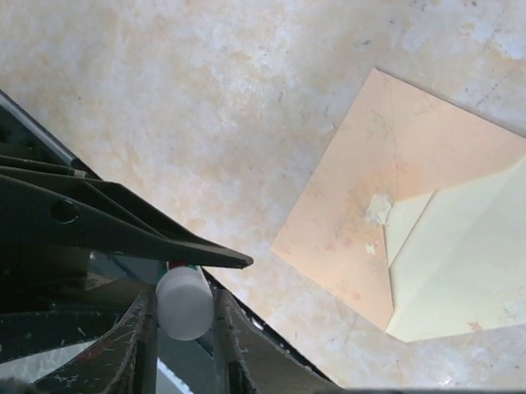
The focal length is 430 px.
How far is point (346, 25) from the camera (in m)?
0.303
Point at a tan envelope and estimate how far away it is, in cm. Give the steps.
Pixel: (417, 231)
Opposite edges: (380, 327), (495, 126)
Apparent size = sqrt((495 - 380)^2 + (327 - 126)^2) = 232 px
Real size ≈ 16.0 cm
Depth = focal length * real size / apparent size = 430 * 16.0 / 232 = 29.7 cm
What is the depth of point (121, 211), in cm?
18.2
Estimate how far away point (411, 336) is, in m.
0.318
